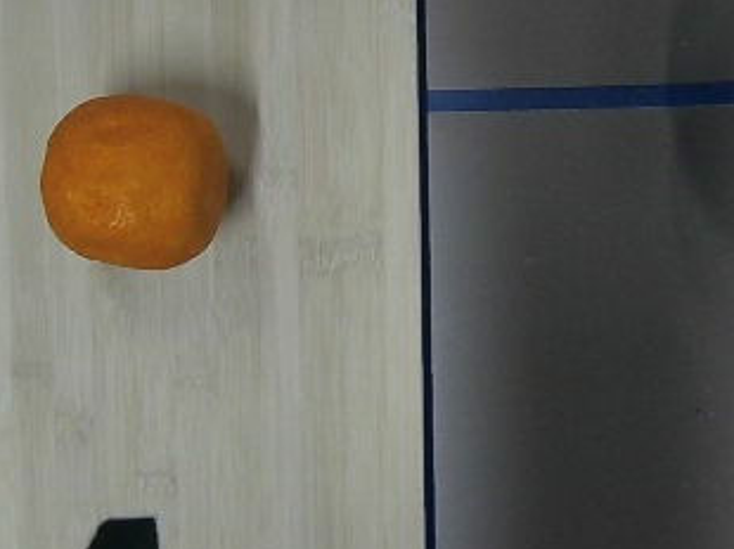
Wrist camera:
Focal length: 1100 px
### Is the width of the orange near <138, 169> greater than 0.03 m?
Yep.

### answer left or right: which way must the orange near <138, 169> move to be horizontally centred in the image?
Right.

